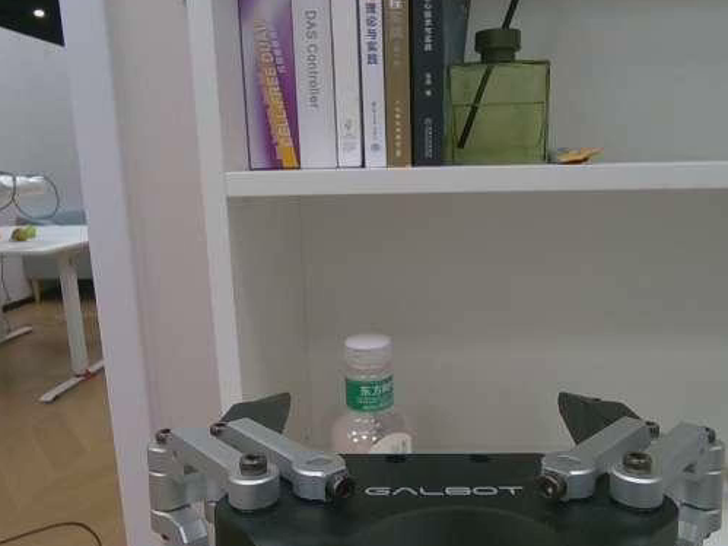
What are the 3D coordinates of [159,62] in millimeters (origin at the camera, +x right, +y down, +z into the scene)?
(-231, -239, 663)

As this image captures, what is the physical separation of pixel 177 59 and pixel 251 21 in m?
0.239

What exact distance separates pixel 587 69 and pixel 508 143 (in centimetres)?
17.8

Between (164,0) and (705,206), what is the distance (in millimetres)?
644

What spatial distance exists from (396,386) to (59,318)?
424.3cm

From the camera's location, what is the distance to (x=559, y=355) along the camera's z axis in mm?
665

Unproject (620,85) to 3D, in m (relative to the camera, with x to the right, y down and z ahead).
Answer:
(0.275, -0.201, 0.599)

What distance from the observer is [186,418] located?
2.450 ft

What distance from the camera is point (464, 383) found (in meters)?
0.684

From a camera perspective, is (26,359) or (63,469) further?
(26,359)

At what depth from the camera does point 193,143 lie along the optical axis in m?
0.675

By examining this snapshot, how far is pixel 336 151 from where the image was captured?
18.45 inches

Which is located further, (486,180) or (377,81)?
(377,81)

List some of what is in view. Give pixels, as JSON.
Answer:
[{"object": "small clear bottle", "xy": [366, 403]}]

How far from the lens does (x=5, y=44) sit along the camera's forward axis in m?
4.410

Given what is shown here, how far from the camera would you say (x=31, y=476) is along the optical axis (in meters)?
2.142

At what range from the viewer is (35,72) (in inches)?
184.04

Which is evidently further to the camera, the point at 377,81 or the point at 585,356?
the point at 585,356
